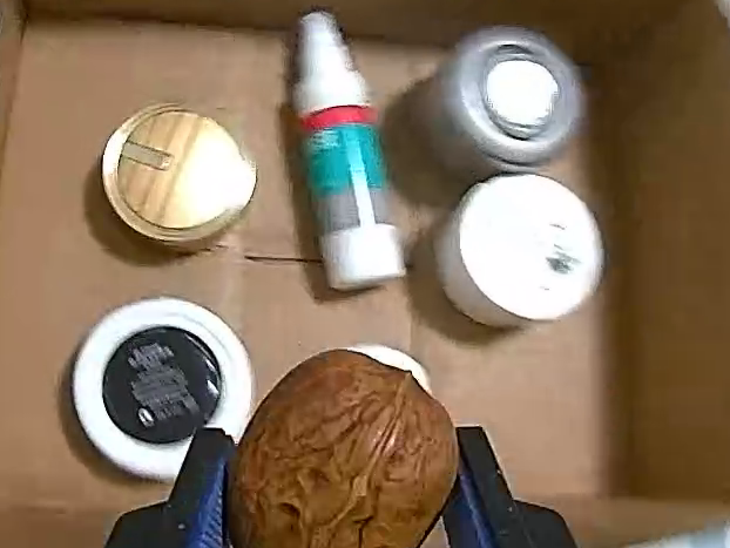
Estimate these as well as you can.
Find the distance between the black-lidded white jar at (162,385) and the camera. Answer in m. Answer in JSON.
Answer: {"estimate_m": 0.284}
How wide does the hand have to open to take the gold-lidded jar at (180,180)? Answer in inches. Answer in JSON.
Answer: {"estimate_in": 2.6}
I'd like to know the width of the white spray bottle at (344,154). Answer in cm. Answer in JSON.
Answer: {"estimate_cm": 3.6}
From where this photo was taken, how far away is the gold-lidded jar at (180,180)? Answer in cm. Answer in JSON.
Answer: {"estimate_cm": 30.2}
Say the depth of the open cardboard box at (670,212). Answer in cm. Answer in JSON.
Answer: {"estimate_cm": 33.7}
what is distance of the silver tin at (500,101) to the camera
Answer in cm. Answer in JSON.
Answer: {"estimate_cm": 31.2}
